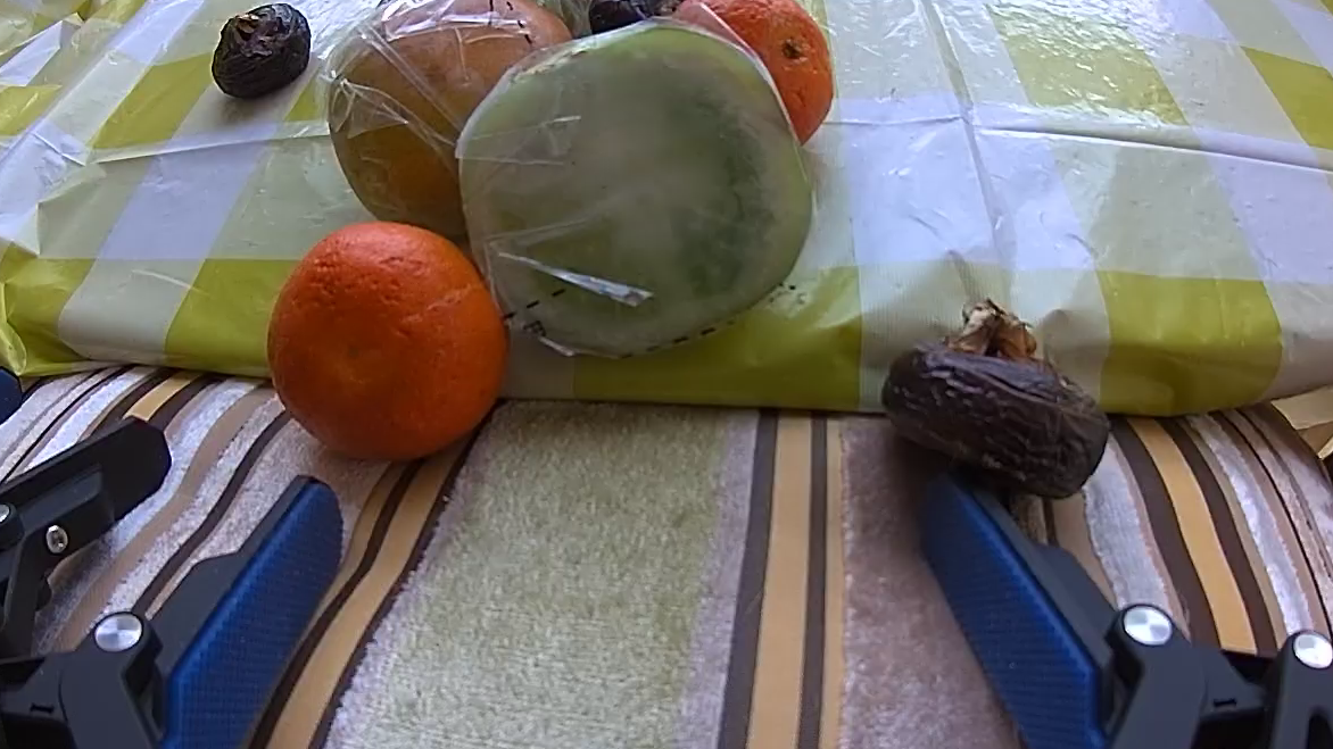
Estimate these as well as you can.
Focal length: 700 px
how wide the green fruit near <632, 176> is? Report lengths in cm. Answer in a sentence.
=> To grasp the green fruit near <632, 176>, the gripper must open about 6.1 cm.
